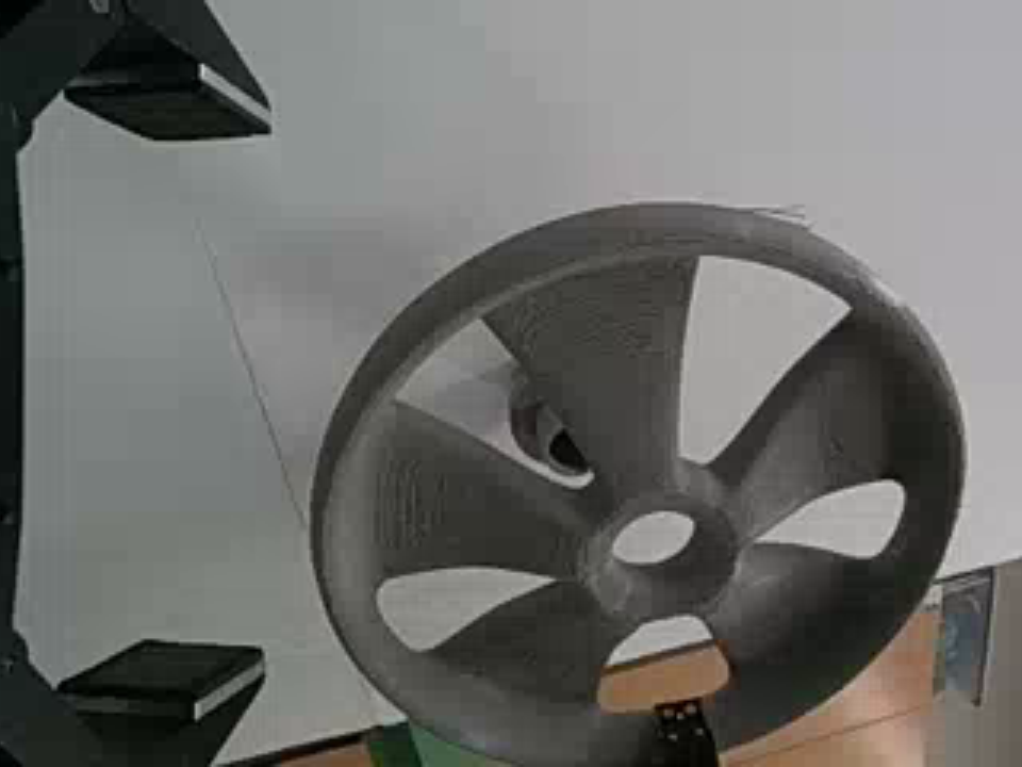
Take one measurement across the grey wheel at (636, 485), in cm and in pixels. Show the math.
Actual size ≈ 27.9 cm
Endpoints: (314, 485), (959, 485)
Size in the image = 959 - 314 = 645 px
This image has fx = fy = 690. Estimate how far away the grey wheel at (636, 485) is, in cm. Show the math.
Depth = focal length * actual size / size in the image = 690 * 27.9 / 645 = 29.8 cm
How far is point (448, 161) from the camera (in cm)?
43.4
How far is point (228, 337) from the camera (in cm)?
44.7
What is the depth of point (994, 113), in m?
0.499
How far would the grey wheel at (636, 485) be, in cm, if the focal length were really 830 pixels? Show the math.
Depth = focal length * actual size / size in the image = 830 * 27.9 / 645 = 35.9 cm
